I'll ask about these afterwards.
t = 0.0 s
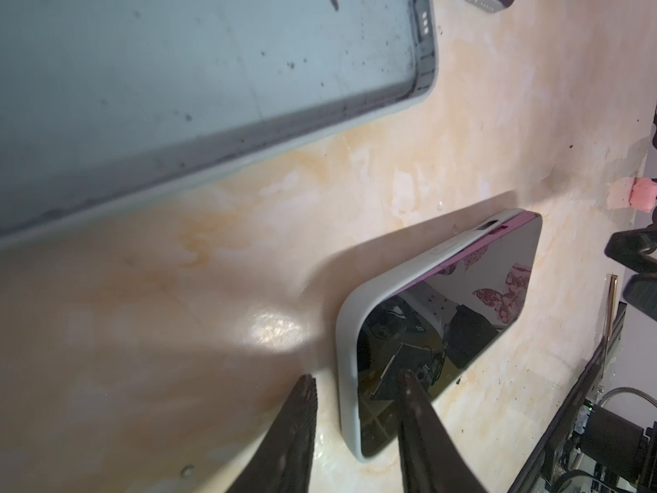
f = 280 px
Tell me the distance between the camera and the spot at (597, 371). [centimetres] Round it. 39
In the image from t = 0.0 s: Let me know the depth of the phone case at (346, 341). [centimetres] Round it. 10
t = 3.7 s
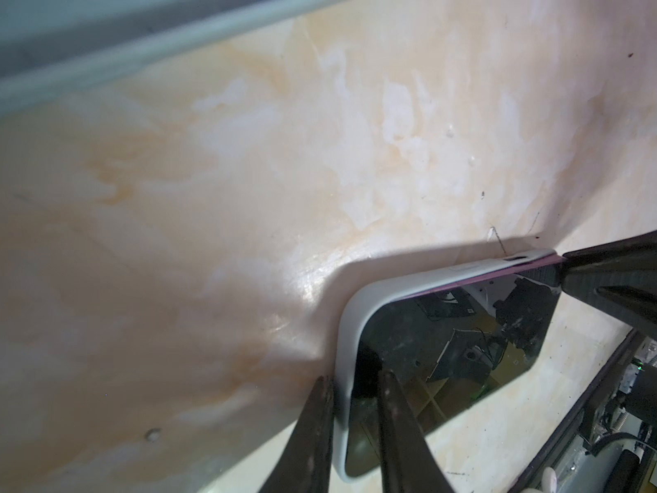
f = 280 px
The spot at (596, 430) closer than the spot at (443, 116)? no
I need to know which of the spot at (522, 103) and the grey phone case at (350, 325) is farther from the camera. spot at (522, 103)
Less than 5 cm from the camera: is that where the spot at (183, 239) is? no
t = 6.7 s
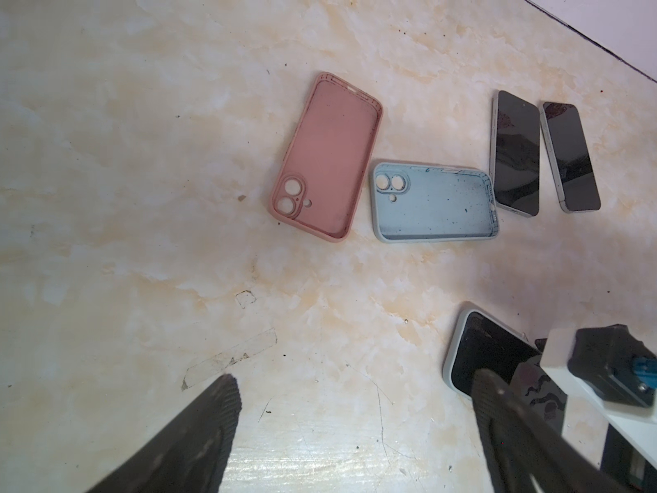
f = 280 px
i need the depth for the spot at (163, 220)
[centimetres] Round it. 22
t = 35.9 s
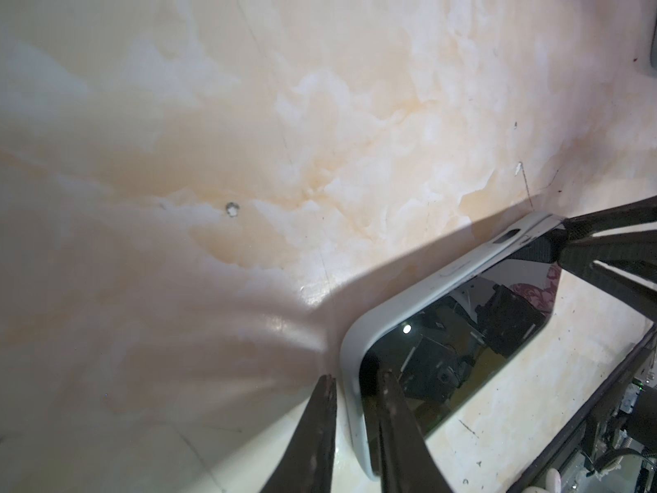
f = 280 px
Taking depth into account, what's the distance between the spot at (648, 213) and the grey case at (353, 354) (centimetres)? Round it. 16
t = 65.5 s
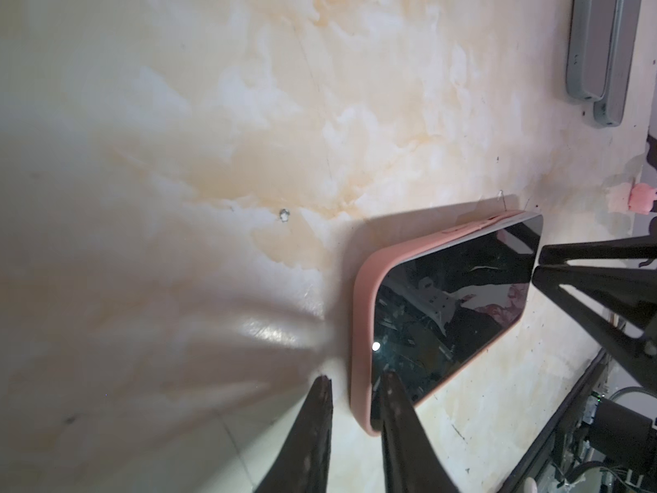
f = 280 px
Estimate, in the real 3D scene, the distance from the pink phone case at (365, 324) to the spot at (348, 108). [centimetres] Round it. 7
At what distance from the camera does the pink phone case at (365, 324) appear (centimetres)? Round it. 10
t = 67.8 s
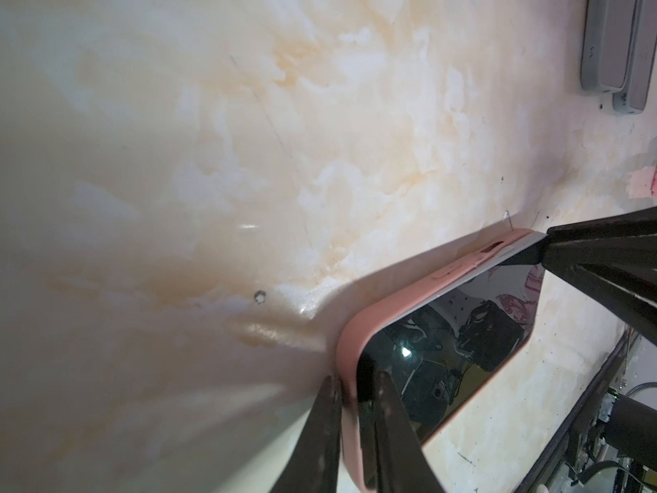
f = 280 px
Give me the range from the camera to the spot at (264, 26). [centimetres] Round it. 7
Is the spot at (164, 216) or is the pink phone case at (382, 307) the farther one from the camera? pink phone case at (382, 307)
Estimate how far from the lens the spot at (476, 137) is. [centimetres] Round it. 12
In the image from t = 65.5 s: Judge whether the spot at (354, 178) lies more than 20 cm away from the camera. no
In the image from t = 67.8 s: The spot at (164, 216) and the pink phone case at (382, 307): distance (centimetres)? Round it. 7
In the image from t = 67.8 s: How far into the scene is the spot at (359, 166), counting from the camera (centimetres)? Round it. 9
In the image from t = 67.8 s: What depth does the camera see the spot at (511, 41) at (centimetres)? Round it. 13
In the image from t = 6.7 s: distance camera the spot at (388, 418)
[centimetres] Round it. 24
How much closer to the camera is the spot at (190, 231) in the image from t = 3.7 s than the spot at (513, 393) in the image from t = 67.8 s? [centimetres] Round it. 13
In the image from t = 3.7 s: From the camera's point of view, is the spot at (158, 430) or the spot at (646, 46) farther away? spot at (646, 46)
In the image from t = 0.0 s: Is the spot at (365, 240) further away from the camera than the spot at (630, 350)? no
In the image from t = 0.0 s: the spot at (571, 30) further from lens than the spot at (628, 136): no
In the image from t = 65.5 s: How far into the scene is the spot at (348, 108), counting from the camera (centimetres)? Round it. 9
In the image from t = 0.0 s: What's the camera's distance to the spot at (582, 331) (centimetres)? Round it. 34
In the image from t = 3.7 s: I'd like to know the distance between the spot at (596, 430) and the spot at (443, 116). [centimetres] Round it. 41
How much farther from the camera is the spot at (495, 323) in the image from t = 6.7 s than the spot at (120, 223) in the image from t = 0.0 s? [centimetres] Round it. 20
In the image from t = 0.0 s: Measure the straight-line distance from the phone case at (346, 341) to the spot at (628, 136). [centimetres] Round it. 46
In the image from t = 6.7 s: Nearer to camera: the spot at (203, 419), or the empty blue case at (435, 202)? spot at (203, 419)
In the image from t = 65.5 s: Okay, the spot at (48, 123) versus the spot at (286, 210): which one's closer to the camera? spot at (48, 123)
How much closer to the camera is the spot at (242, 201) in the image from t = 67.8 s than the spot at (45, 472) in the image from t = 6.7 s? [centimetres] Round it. 11
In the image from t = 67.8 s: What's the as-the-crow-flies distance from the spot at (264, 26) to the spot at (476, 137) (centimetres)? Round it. 10
